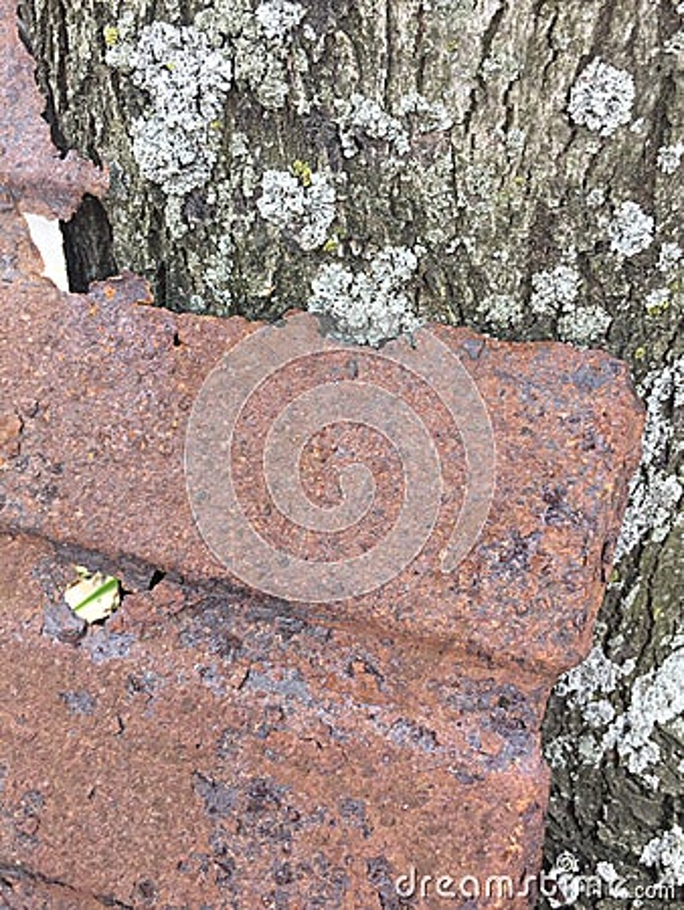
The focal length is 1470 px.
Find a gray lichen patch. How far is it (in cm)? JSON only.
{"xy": [177, 104], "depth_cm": 41.0}
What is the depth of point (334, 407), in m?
0.418
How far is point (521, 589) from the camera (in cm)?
40.1
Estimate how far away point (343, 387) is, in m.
0.419
